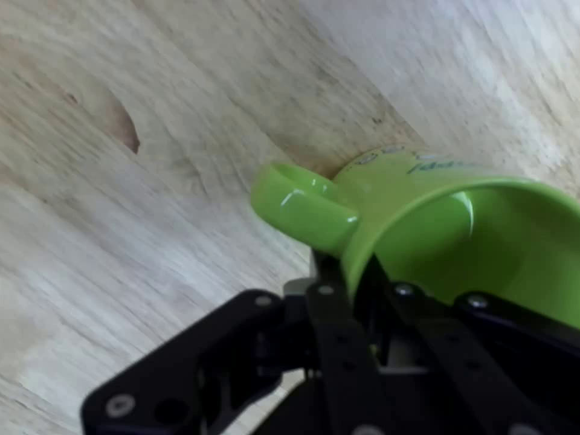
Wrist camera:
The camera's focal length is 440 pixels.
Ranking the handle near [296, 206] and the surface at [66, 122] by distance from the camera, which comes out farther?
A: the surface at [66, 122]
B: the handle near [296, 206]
A
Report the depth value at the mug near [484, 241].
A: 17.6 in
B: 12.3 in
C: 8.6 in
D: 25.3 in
C
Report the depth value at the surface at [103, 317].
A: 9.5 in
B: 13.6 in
A
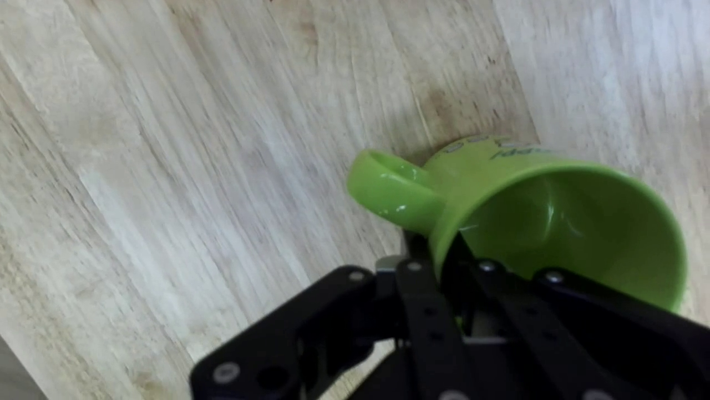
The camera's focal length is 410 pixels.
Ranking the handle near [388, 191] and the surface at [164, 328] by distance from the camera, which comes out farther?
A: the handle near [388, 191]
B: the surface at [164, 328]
B
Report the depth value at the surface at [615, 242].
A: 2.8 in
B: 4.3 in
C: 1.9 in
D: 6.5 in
D
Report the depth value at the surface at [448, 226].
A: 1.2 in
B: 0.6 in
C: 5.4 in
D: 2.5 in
C
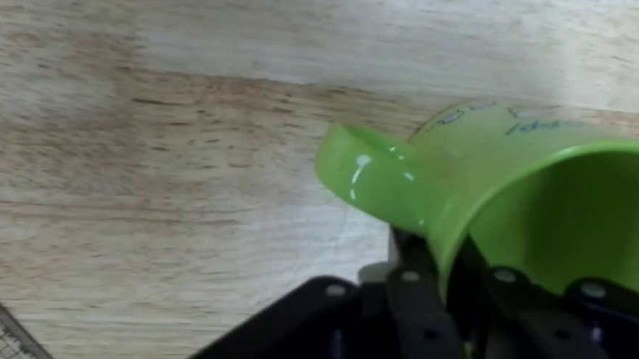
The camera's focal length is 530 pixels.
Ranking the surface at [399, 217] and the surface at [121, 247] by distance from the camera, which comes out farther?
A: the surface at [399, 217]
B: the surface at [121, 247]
B
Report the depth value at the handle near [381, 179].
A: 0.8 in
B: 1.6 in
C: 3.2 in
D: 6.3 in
D
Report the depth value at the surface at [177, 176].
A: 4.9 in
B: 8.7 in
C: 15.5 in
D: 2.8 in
B
